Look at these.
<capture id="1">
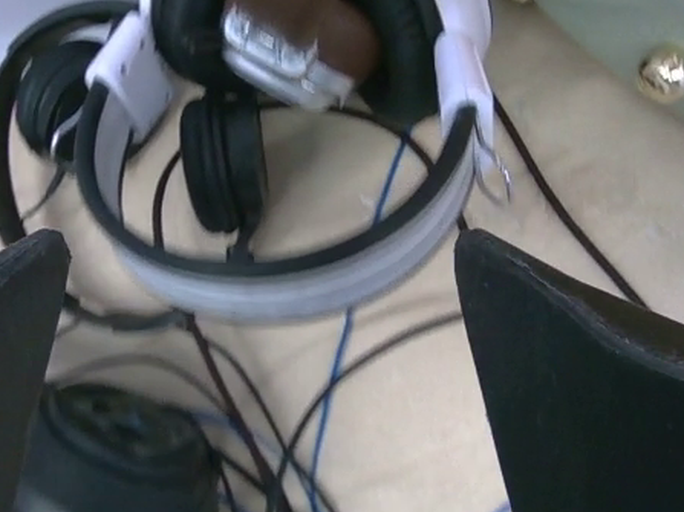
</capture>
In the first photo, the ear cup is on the left.
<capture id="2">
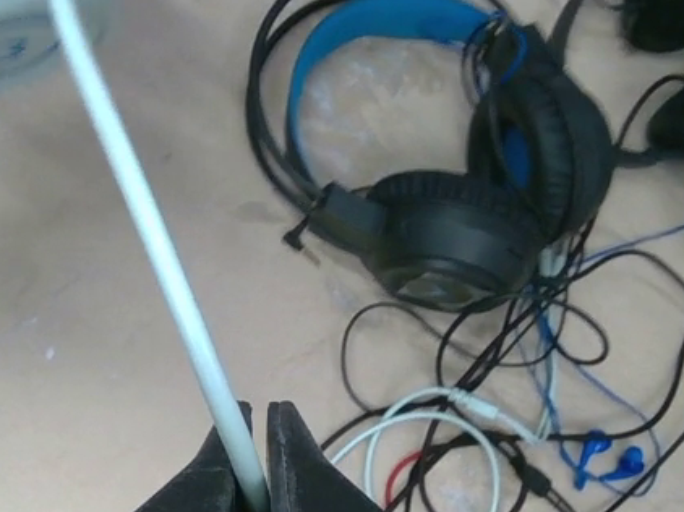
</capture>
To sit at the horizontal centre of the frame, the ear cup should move left.
